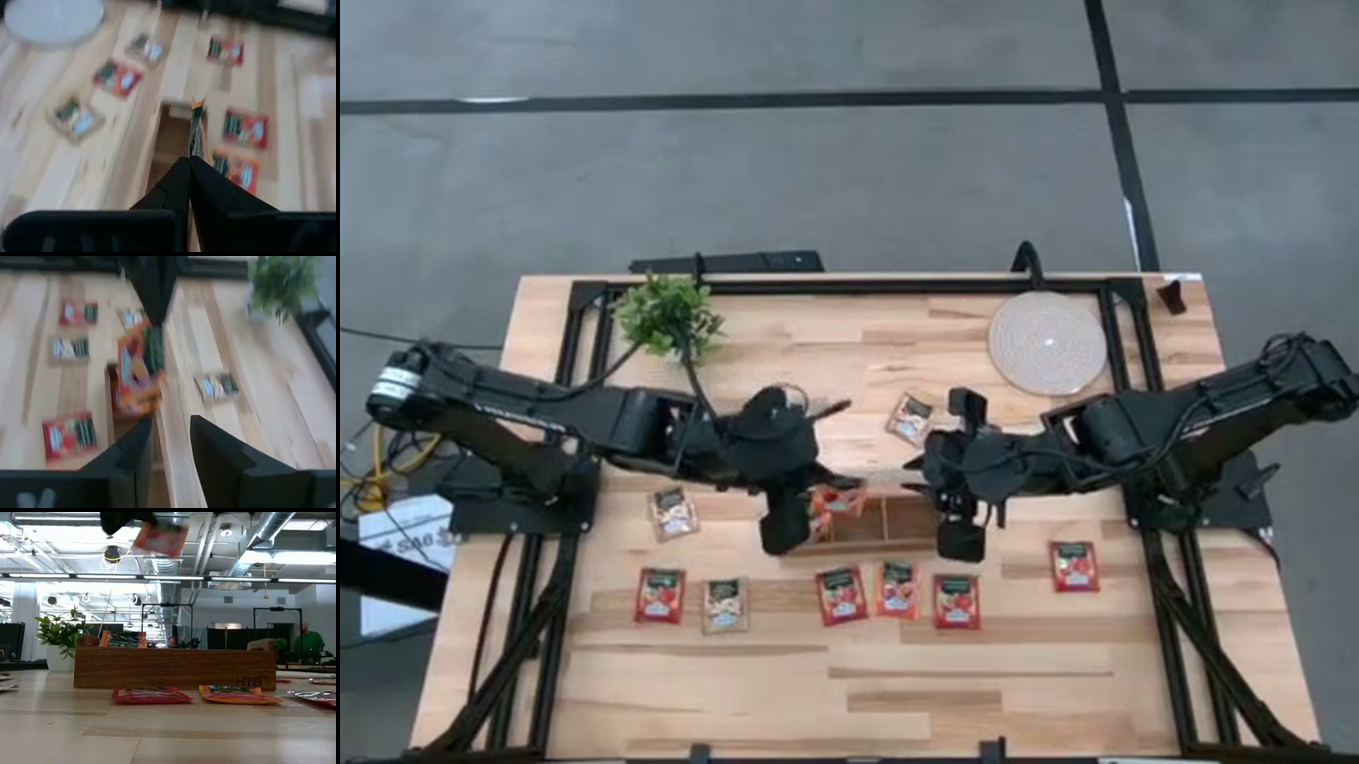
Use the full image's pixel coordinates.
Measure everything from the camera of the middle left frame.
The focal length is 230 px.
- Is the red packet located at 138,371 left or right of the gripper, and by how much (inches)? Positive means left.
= +0.8
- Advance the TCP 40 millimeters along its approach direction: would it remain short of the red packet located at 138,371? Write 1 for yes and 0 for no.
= 1
